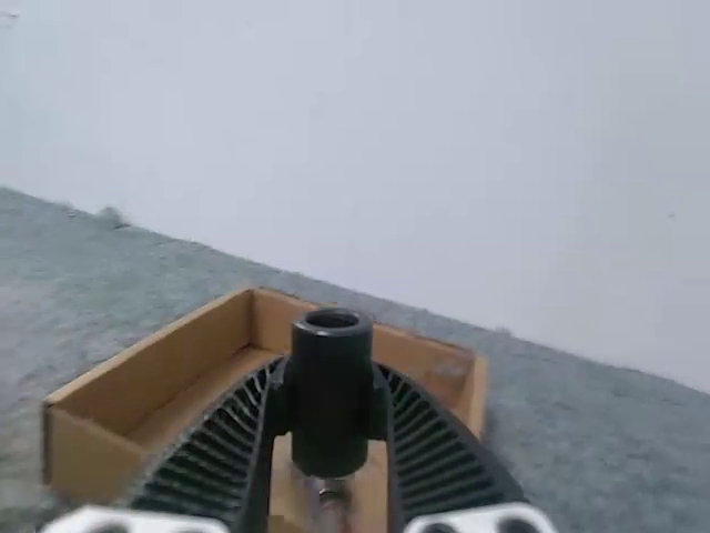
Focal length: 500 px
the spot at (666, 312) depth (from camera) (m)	0.394
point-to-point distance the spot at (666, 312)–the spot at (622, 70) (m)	0.187
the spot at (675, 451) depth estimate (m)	0.317
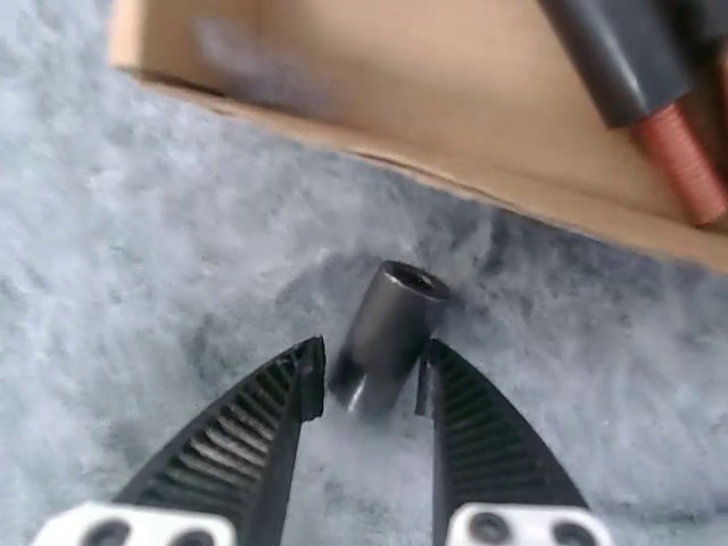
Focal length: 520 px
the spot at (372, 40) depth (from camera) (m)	0.135
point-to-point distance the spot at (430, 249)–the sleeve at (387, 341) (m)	0.031
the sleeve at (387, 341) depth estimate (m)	0.122
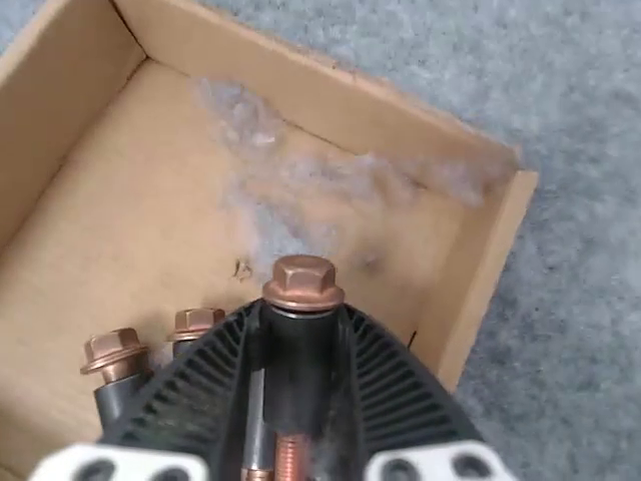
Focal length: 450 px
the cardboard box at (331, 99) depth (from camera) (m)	0.171
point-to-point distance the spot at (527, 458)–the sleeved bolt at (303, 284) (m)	0.115
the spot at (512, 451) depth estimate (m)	0.166
